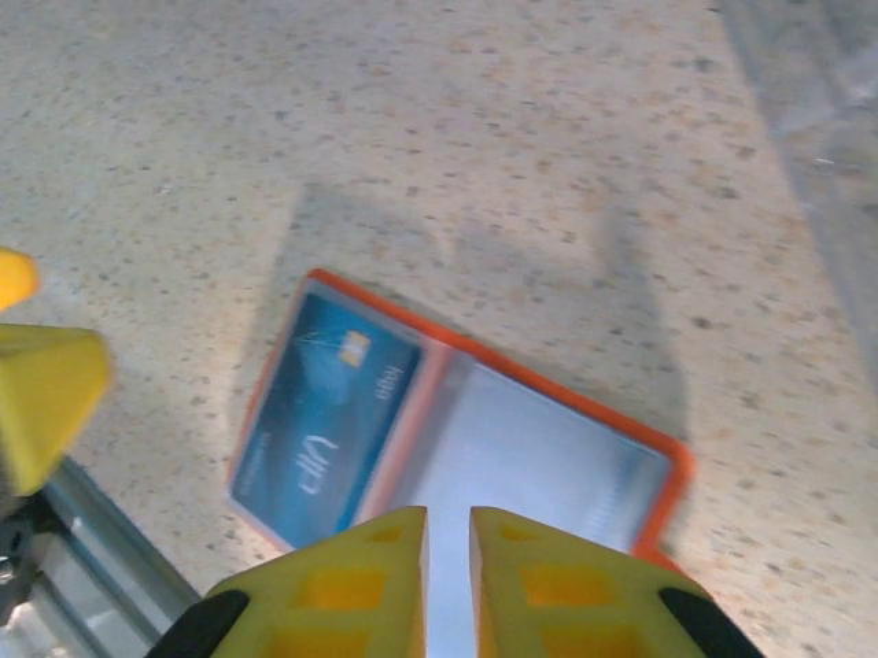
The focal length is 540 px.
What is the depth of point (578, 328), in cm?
16.4
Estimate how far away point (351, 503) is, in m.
0.181
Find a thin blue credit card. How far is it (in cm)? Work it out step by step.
Pixel: (346, 370)
Opposite edges: (277, 534), (366, 318)
Apparent size = sqrt((366 - 277)^2 + (534 - 318)^2) = 234 px
Real size ≈ 8.6 cm
Depth = focal length * real size / apparent size = 540 * 8.6 / 234 = 19.8 cm
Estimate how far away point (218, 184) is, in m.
0.231
